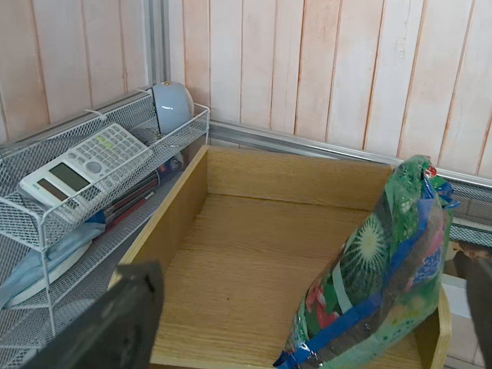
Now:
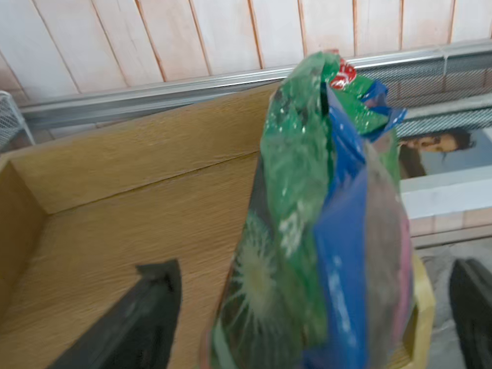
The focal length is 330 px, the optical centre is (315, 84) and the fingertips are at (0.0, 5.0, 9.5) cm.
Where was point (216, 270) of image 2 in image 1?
[305, 270]
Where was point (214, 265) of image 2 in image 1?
[304, 266]
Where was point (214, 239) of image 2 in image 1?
[306, 251]
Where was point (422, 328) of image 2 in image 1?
[440, 352]
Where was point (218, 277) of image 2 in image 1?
[305, 275]
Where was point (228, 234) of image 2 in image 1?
[316, 251]
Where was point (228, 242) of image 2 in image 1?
[315, 256]
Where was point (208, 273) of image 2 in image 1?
[300, 269]
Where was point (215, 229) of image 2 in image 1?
[308, 245]
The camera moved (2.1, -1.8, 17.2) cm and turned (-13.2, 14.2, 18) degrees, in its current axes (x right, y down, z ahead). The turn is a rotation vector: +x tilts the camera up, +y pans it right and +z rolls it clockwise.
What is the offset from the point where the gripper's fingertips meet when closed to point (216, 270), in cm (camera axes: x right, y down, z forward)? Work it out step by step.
Match in image 1: (305, 270)
Lens distortion: small
Without the rotation = (305, 270) rotated by (13.2, -14.2, -18) degrees = (270, 190)
Disparity in y = 190 - 270 = -80 px
Pixels from centre = 190 - 84 = 106 px
Depth = (focal length · move down - pixels from centre · move ahead) / disparity = (330 · (-1.8) - 106 · 17.2) / (-80) = (-594 - 1823.2) / (-80) = -2417.2 / (-80) = 30.2 cm
Right of the camera ≈ -9.0 cm
Down from the camera ≈ 16.0 cm
Offset = (right, down, depth) - fingertips = (-9.0, 16.0, 30.2) - (0.0, 5.0, 9.5) = (-9.0, 11.0, 20.7) cm
Between the fingers? no
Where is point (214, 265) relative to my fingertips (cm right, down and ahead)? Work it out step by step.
Match in image 1: (304, 266)
Lens distortion: small
Without the rotation = (304, 266) rotated by (13.2, -14.2, -18) degrees = (268, 187)
Disparity in y = 187 - 265 = -78 px
Pixels from centre = 187 - 84 = 103 px
Depth = (focal length · move down - pixels from centre · move ahead) / disparity = (330 · (-1.8) - 103 · 17.2) / (-78) = (-594 - 1771.6) / (-78) = -2365.6 / (-78) = 30.3 cm
Right of the camera ≈ -9.2 cm
Down from the camera ≈ 15.5 cm
Offset = (right, down, depth) - fingertips = (-9.2, 15.5, 30.3) - (0.0, 5.0, 9.5) = (-9.2, 10.5, 20.8) cm
Between the fingers? no
